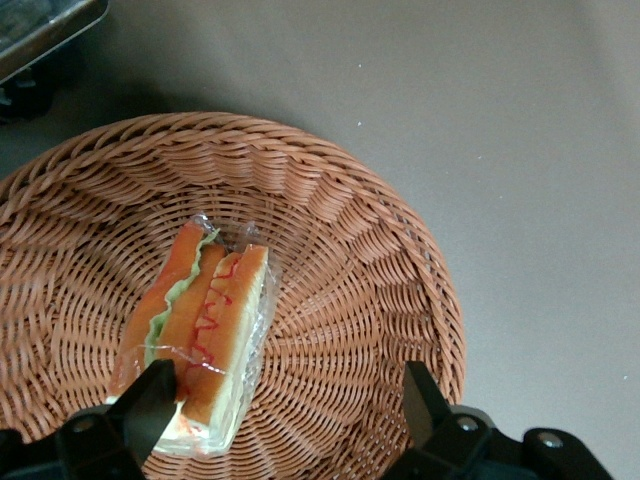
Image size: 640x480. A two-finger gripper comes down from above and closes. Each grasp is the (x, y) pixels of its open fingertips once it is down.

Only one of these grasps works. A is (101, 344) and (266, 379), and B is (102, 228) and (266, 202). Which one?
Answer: A

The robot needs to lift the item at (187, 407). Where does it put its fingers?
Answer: [[86, 361], [281, 324]]

